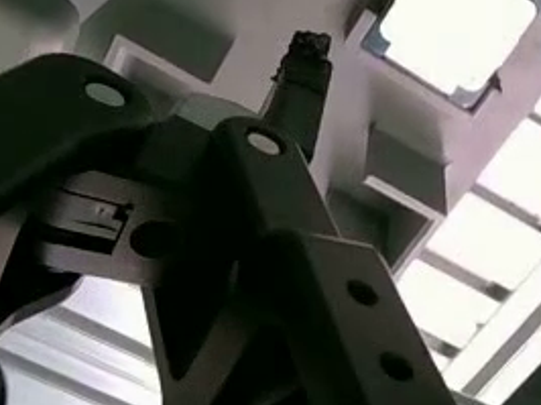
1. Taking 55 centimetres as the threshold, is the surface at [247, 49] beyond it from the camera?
no
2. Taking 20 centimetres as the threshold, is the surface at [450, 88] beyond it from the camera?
yes
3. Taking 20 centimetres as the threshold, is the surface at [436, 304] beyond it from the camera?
yes
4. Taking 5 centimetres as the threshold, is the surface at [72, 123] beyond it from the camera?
yes
